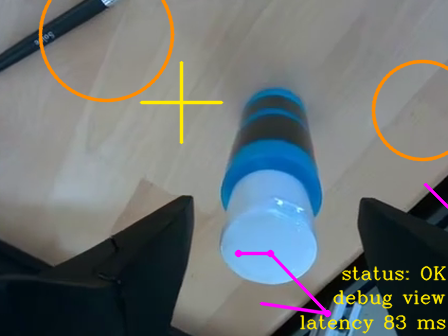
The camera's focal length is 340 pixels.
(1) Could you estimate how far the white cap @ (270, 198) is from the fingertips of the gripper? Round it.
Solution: 2 cm.
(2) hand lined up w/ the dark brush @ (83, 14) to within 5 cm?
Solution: No.
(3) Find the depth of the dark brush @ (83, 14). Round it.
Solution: 16 cm.
